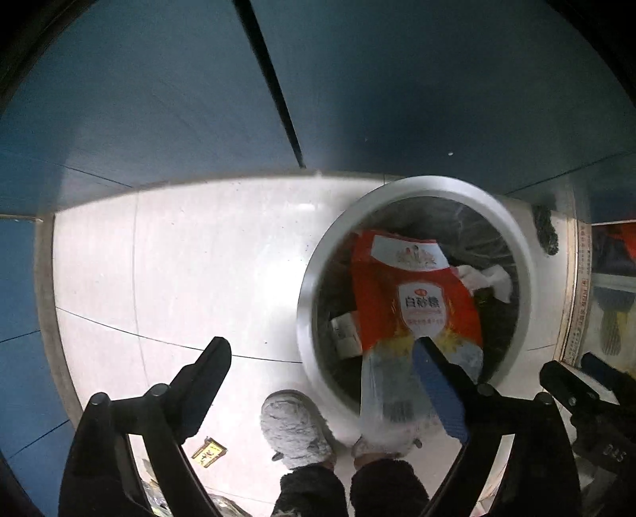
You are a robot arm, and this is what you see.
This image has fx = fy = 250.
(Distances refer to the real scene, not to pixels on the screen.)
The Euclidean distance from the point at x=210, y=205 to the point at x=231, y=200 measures 1.8 in.
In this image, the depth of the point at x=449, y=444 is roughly 17.2 in.
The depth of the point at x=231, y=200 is 17.4 in.
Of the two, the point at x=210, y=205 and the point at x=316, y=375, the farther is the point at x=210, y=205.
